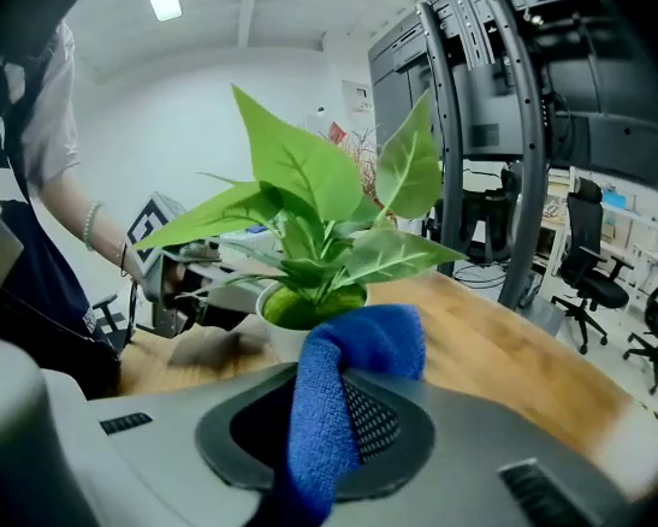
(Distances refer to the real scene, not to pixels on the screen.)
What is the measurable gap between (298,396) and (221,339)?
0.208 metres

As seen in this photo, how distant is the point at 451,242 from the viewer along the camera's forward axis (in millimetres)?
454

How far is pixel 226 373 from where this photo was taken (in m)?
0.169

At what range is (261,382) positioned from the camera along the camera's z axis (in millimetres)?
72

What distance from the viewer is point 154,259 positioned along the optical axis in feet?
0.435

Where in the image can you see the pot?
[280, 319]

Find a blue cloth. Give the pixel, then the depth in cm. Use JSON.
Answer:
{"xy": [329, 421], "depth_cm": 6.2}

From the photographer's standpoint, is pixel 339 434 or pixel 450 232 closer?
pixel 339 434

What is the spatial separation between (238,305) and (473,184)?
1.447 meters

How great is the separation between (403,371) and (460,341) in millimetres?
133

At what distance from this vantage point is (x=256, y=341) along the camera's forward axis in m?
0.218

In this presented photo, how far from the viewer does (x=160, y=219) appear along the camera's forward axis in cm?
13.9

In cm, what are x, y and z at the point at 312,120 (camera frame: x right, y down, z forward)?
(-11.9, -107.5, 118.7)

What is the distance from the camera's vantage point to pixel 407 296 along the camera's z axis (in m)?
0.273

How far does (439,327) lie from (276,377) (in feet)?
0.683

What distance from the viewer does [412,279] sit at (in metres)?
0.319

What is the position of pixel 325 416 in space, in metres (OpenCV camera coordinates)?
(-0.001, 0.067, 0.064)

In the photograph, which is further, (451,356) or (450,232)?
(450,232)

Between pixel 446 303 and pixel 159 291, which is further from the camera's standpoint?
pixel 446 303
